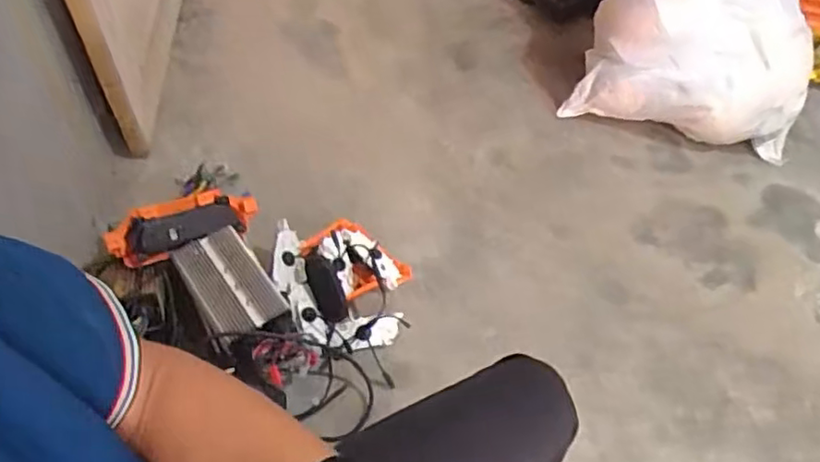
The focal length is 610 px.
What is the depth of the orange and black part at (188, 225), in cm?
114.0
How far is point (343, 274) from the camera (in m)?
1.141
